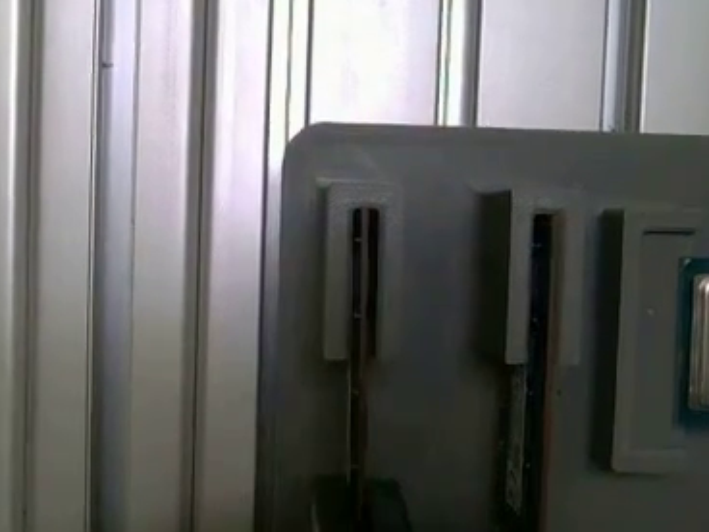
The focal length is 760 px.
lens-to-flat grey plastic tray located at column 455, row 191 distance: 17 centimeters
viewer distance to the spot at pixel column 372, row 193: 15 centimeters
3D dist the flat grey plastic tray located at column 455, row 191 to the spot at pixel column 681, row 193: 5 centimeters
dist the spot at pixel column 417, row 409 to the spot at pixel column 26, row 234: 10 centimeters
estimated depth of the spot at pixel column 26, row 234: 17 centimeters
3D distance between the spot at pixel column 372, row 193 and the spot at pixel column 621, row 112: 7 centimeters
